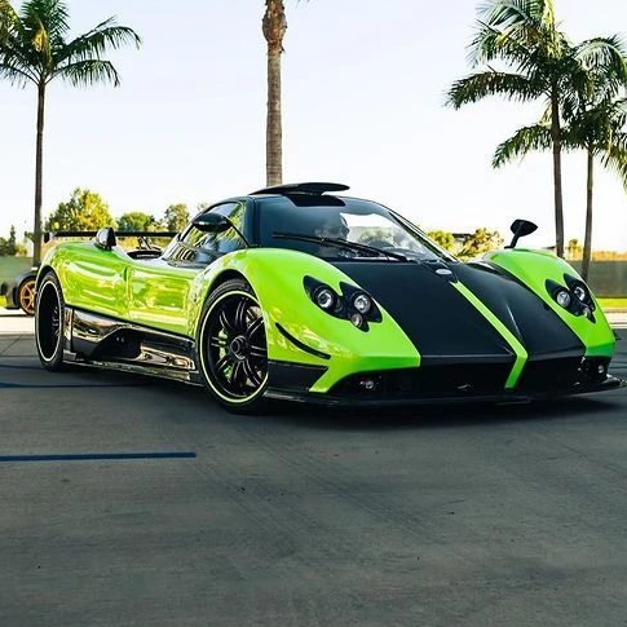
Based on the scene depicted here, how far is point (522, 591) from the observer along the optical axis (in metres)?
3.41

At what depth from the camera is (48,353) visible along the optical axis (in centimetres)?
1001

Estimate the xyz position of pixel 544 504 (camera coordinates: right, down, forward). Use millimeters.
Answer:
(873, 722, 4608)

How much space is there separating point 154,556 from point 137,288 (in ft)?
15.3

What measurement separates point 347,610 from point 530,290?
441 cm

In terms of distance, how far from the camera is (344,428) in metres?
6.60

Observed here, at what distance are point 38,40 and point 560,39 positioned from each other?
53.8 feet

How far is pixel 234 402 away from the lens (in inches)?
278

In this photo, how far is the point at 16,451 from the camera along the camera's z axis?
19.3 feet

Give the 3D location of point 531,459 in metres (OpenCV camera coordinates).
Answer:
(1.00, 0.67, 5.59)

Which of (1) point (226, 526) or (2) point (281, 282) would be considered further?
(2) point (281, 282)

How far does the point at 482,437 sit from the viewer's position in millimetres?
6241

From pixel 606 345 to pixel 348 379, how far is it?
1.76 metres

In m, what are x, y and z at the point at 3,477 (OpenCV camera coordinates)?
(-1.32, 0.70, 5.19)

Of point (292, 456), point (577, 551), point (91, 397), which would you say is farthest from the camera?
point (91, 397)

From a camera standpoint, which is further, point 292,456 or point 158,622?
point 292,456

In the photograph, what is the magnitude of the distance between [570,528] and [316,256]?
3.29 m

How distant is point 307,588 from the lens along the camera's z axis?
3450 mm

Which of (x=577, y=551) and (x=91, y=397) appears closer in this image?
(x=577, y=551)

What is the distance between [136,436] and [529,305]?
242cm

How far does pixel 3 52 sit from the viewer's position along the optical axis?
39330mm

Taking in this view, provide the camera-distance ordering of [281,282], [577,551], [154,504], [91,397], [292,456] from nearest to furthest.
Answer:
[577,551]
[154,504]
[292,456]
[281,282]
[91,397]

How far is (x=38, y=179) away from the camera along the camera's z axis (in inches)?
1583
